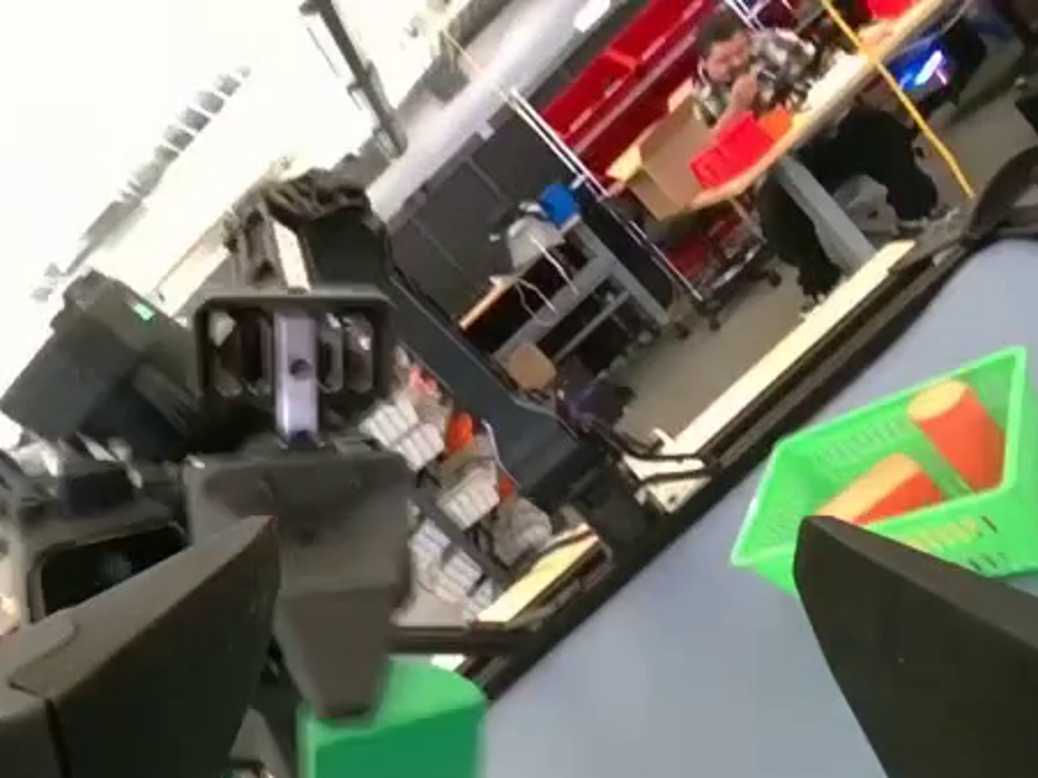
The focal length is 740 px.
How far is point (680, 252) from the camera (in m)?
3.810
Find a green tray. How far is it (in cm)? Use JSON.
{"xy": [986, 530], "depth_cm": 32.5}
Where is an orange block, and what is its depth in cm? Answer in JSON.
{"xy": [947, 410], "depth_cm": 37.0}
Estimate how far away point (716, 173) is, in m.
2.501
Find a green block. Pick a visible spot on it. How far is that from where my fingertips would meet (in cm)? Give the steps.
Where the fingertips would meet: at (539, 543), depth ≈ 10.9 cm
Green block: at (387, 767), depth ≈ 15.1 cm
Ahead = object depth − fingertip depth = 15.1 − 10.9 = 4.2 cm
Right of the fingertips ≈ -2.7 cm
Down from the fingertips ≈ 5.3 cm
Total distance = √(ahead² + right² + down²) = √(4.2² + (-2.7)² + 5.3²) = 7.3 cm
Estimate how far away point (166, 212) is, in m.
3.760
